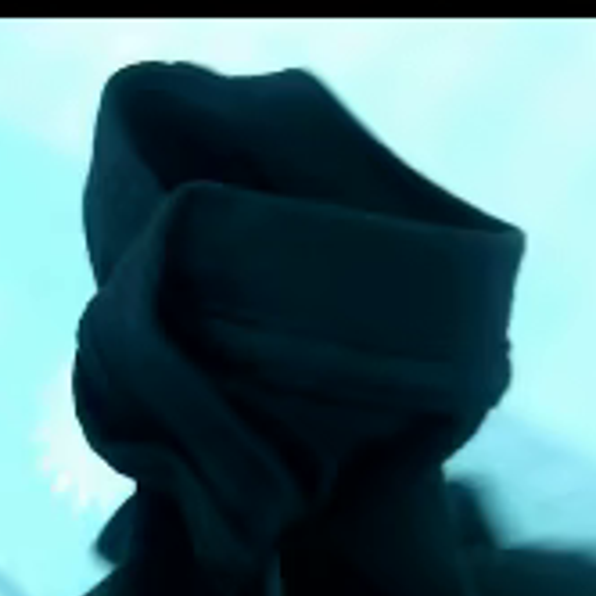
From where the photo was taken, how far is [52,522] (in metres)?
0.469

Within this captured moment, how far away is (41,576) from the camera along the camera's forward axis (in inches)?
18.19

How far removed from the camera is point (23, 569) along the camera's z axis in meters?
0.466

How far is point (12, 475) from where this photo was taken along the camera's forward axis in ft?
1.585

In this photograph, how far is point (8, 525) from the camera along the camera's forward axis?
476mm
